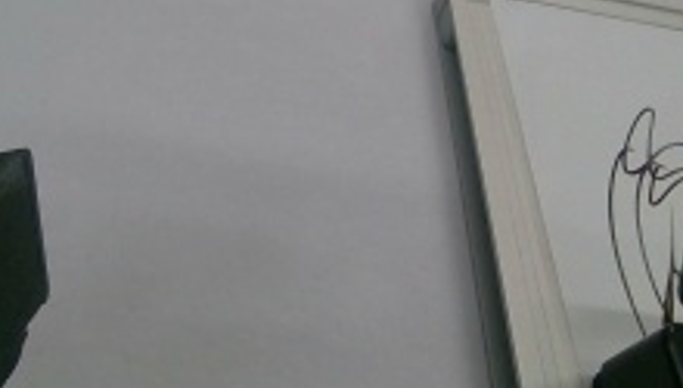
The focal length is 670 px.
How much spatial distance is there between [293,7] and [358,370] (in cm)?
13.0

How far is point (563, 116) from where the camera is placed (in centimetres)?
22.1

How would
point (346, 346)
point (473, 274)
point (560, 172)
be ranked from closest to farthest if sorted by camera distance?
point (346, 346) < point (473, 274) < point (560, 172)

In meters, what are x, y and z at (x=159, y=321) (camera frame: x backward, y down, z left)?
(-0.156, 0.030, 0.043)

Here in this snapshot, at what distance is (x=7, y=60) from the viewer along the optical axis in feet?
0.622

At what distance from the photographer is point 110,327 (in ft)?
0.499

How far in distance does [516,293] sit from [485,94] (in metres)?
0.070

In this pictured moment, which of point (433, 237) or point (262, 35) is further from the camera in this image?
point (262, 35)

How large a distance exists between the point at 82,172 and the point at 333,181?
6.9 centimetres

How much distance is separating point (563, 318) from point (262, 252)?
0.077m

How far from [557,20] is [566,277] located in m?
0.112

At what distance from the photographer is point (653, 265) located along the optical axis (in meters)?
0.194

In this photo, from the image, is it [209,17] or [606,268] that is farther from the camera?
[209,17]

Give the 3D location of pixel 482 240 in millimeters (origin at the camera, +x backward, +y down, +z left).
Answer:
(-188, 13, -38)

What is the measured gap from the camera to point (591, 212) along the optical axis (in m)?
0.199

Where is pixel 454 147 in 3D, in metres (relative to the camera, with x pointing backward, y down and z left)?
(-0.211, -0.015, -0.035)

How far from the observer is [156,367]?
0.150 m

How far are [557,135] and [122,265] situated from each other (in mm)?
137

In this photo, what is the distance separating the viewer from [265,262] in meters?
0.172

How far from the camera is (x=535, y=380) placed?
15.9 centimetres

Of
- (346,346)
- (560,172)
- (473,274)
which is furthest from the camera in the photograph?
(560,172)

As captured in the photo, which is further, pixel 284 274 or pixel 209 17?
pixel 209 17

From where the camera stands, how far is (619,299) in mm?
184
